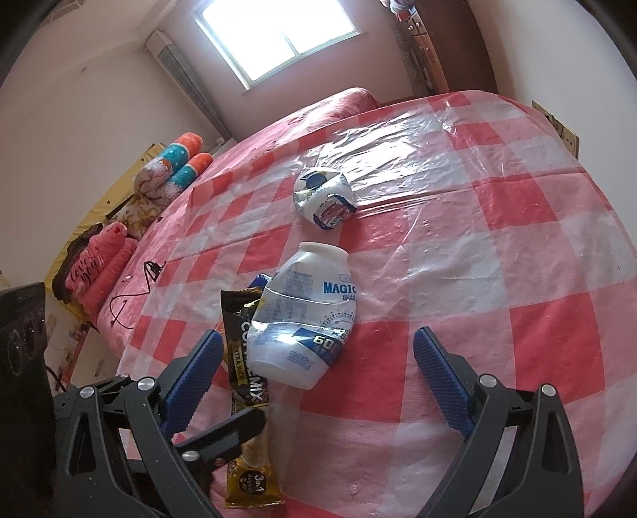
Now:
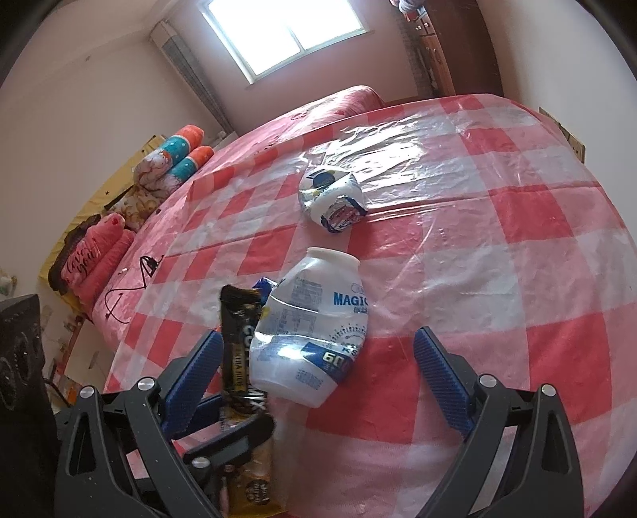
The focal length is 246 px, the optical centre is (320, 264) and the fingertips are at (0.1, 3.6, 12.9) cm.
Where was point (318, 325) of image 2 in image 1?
[309, 312]
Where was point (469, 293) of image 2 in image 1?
[452, 278]
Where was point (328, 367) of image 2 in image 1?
[318, 349]
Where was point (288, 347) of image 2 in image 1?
[281, 332]
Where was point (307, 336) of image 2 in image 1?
[300, 322]
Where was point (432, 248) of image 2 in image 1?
[417, 239]
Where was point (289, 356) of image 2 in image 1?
[282, 340]
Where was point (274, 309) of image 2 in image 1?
[270, 300]
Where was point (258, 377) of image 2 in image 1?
[254, 360]
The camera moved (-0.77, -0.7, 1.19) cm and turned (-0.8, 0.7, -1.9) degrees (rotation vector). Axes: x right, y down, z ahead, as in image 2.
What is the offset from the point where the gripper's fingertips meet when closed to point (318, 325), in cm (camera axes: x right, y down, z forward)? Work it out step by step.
Same point in image 1: (309, 312)
Lens distortion: small
Corrected for the turn = (309, 312) rotated by (0.8, -0.7, 1.9) degrees = (304, 308)
Parallax in y = 308 - 325 = -17 px
Pixels from centre = 308 - 264 = 44 px
Depth = (focal length * move down - pixels from centre * move ahead) / parallax = (246 * (-0.7) - 44 * 1.19) / (-17) = (-172.2 - 52.36) / (-17) = -224.56 / (-17) = 13.2 cm
Right of the camera = (x - centre x) * depth / focal length = (318 - 320) * 13.2 / 246 = -0.1 cm
Down from the camera = (y - centre y) * depth / focal length = (325 - 264) * 13.2 / 246 = 3.3 cm
From the fingertips = (right, down, depth) - fingertips = (-0.1, 3.3, 13.2) - (0.1, 3.6, 12.9) = (-0.2, -0.3, 0.3) cm
Would the fingertips close on that exact spot? yes
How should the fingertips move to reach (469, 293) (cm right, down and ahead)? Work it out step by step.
Same point in image 1: (452, 278)
Lens distortion: too large to triangulate
Depth ~ 11.7 cm
Right of the camera ~ 8.2 cm
Down from the camera ~ 1.6 cm
From the fingertips = (right, down, depth) - fingertips = (8.2, 1.6, 11.7) - (0.1, 3.6, 12.9) = (8.1, -2.0, -1.2) cm
Would the fingertips close on that exact spot? no
